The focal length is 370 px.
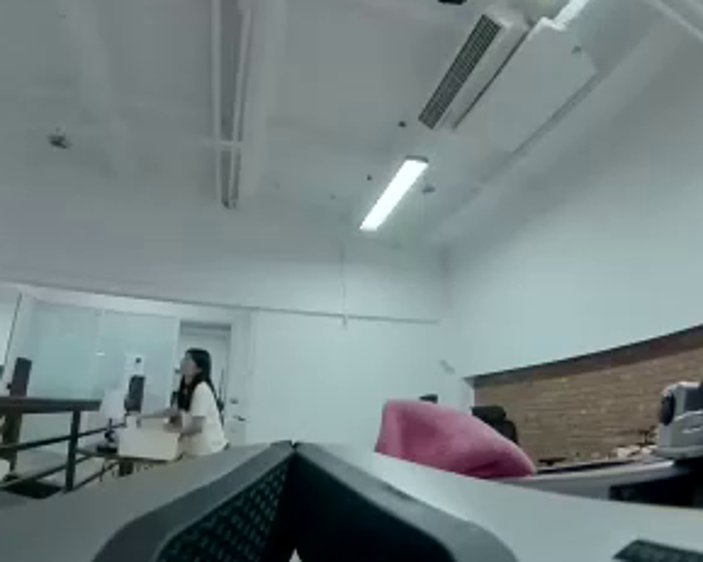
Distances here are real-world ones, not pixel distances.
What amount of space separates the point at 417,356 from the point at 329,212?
6.775ft

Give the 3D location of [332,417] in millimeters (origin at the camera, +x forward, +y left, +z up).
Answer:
(4079, 199, -1560)

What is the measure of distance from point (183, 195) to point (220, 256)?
2.837 feet

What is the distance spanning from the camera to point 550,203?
3.29 m

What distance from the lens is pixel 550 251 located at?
3.27 m

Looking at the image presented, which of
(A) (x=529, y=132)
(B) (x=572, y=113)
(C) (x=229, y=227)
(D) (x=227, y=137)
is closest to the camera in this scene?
(A) (x=529, y=132)

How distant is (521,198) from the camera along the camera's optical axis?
364.3 centimetres

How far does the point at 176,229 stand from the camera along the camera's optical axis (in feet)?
12.47

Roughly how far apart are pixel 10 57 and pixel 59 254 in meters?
2.13

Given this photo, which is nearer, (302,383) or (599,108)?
(599,108)

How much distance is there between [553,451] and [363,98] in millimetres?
3504

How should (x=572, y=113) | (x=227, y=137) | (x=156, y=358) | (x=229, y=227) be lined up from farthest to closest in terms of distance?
(x=156, y=358)
(x=229, y=227)
(x=227, y=137)
(x=572, y=113)

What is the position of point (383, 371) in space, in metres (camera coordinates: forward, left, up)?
(4.326, -0.383, -1.067)

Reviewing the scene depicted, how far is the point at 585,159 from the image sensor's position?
2924 mm

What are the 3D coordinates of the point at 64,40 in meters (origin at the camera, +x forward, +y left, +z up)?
(1.962, 2.163, 1.866)

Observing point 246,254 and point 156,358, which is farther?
point 156,358

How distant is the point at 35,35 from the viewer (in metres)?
1.85

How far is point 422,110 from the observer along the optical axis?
2.18 metres

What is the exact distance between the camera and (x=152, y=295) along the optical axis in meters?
3.58

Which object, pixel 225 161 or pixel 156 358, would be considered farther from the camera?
pixel 156 358

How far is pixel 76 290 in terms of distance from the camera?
334.0 cm

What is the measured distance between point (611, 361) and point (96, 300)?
20.090 ft

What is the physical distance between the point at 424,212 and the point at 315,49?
7.508 feet
